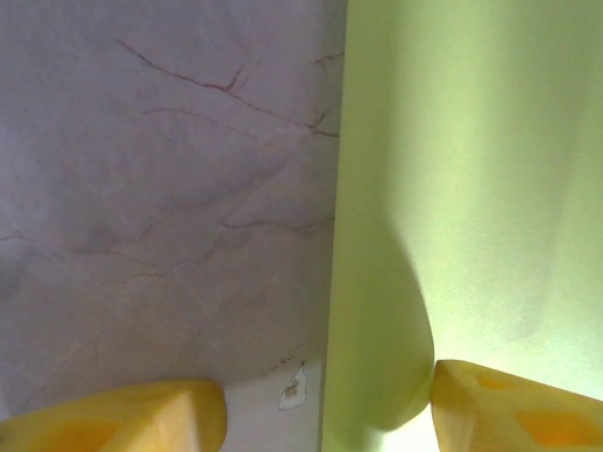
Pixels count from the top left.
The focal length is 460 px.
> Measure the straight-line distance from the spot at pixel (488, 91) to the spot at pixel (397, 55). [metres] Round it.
0.02 m
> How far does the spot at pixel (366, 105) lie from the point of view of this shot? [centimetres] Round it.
7 cm
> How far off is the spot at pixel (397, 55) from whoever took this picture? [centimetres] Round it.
7 cm
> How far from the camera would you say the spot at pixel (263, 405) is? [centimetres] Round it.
9 cm
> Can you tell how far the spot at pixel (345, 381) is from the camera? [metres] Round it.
0.09 m
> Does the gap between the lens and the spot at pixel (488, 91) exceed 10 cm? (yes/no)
no
